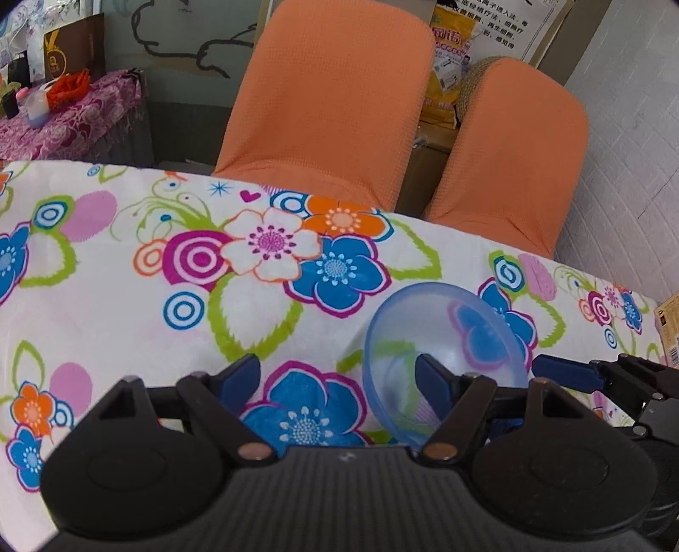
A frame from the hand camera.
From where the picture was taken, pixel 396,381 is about 19 cm away.
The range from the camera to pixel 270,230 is 23 cm.
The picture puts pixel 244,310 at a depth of 19 cm.
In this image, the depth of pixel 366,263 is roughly 23 cm.
